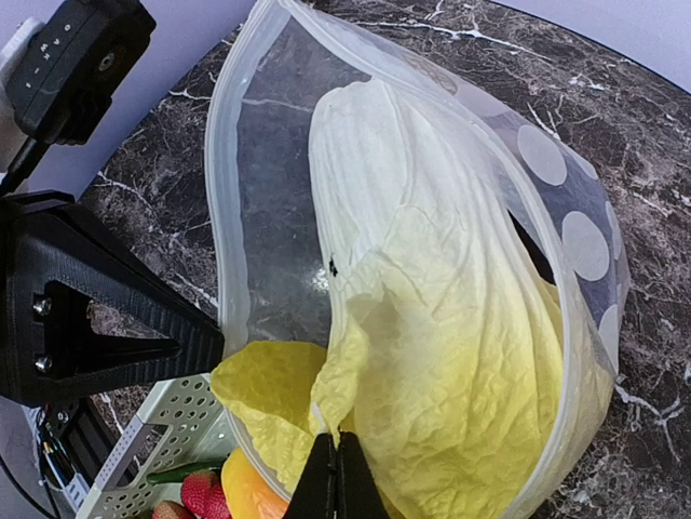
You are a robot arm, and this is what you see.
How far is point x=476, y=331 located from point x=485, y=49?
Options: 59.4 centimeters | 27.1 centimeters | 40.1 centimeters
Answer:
40.1 centimeters
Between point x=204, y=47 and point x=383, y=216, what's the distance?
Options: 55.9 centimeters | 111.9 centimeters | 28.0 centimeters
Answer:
55.9 centimeters
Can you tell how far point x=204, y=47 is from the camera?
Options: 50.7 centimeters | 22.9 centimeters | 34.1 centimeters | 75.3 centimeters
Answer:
50.7 centimeters
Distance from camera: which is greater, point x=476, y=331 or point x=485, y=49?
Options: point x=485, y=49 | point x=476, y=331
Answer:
point x=485, y=49
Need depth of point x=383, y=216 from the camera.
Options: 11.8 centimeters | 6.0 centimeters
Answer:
11.8 centimeters
